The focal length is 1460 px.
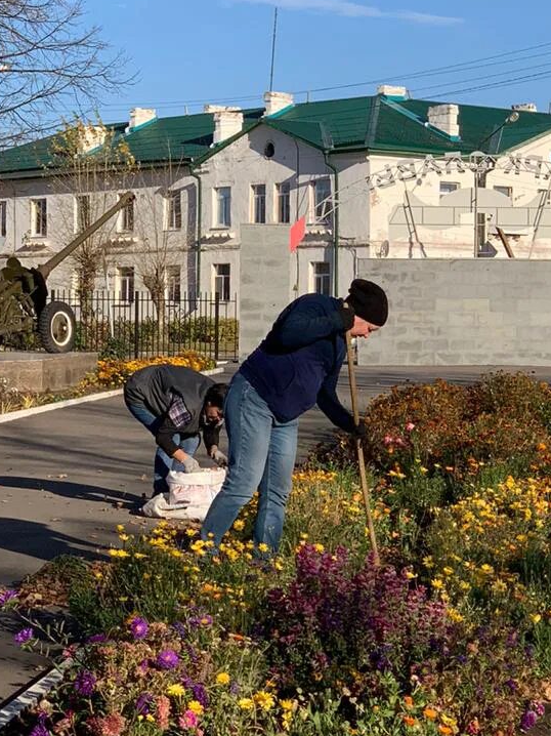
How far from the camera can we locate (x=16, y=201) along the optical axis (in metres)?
63.5

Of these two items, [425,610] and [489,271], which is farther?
[489,271]

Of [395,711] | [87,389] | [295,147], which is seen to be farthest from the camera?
[295,147]

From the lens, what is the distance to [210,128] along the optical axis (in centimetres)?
6217

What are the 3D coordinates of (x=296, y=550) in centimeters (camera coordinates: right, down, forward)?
(11, 100, 805)

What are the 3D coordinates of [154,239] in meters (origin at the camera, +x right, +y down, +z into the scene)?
(-4.95, -5.24, 59.06)

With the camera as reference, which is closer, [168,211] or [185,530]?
[185,530]

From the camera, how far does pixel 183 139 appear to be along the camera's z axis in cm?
6128

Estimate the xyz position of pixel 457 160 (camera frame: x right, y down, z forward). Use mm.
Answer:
(4440, -5062, 35371)

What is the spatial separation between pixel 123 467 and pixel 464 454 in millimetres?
3434

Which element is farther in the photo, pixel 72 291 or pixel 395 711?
pixel 72 291

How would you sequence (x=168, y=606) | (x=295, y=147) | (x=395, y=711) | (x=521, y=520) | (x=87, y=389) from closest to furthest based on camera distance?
(x=395, y=711)
(x=168, y=606)
(x=521, y=520)
(x=87, y=389)
(x=295, y=147)

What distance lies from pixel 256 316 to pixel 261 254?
132 centimetres

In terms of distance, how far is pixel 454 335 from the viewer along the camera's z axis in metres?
32.4

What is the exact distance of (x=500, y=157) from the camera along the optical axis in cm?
3576

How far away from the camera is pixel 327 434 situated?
650 inches

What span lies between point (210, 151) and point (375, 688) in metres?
53.6

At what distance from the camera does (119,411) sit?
19.3m

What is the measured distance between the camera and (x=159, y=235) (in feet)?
193

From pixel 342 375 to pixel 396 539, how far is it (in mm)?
18607

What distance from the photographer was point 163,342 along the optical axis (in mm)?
31753

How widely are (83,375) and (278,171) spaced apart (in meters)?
33.7

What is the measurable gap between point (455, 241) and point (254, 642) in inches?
1962
